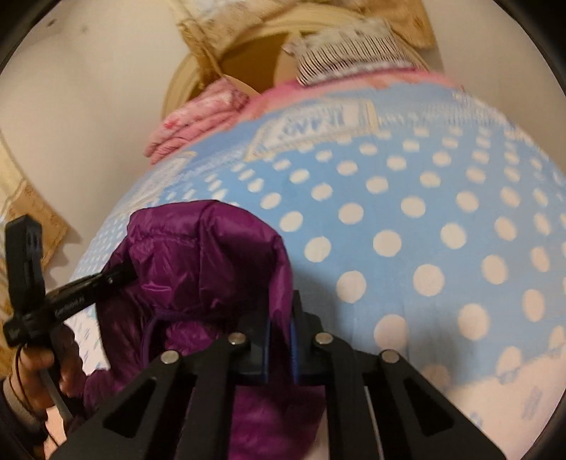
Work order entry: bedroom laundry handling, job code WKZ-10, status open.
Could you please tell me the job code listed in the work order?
WKZ-10
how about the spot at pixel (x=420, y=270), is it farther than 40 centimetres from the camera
No
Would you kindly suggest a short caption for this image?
Handling a purple garment over a bed
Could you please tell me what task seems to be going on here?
Someone seems to be lifting or folding a dark purple padded garment with handheld grippers.
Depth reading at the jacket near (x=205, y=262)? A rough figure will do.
Approximately 13 centimetres.
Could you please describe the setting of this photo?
It is a bedroom with a bed covered in blue polka-dot fabric.
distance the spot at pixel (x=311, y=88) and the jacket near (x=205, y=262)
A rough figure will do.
~91 centimetres
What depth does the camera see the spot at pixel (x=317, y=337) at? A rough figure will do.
I'd estimate 8 centimetres.
